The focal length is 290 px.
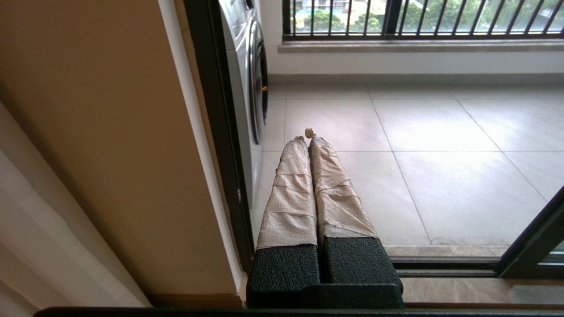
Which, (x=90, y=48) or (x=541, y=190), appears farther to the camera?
(x=541, y=190)

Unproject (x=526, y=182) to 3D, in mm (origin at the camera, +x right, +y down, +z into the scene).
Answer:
(1173, 95, 1376)

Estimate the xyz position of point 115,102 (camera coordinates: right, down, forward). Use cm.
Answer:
(-29.0, -10.5, 48.8)

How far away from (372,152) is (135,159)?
4.123 ft

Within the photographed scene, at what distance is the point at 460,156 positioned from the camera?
152.1 centimetres

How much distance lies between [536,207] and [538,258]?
0.47 meters

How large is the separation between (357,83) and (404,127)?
0.54m

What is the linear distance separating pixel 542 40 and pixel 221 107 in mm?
2487

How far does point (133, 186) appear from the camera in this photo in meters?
0.62

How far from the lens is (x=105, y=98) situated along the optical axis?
484mm

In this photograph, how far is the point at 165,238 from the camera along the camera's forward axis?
0.74 m

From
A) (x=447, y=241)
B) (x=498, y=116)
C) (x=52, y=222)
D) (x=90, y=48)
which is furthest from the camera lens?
(x=498, y=116)

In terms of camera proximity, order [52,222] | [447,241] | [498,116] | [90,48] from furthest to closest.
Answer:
[498,116]
[447,241]
[52,222]
[90,48]

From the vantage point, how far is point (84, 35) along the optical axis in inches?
16.39

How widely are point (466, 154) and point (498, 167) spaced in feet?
0.51

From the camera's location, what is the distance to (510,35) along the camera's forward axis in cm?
200.7

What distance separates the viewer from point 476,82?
79.78 inches

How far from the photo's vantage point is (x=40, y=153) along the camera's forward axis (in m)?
0.58

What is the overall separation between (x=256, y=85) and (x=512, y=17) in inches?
79.26

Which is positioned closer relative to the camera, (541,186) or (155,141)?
(155,141)

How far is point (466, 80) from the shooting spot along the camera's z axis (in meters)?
2.10

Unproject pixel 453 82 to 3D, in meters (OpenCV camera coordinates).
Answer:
(1.227, -0.582, 2.059)

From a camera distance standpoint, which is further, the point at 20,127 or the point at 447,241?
the point at 447,241
